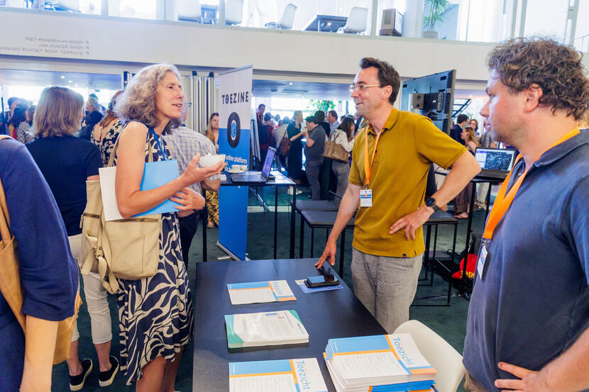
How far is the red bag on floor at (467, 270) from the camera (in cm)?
351.0
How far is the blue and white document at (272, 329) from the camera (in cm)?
121.5
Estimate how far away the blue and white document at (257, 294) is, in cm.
150.6
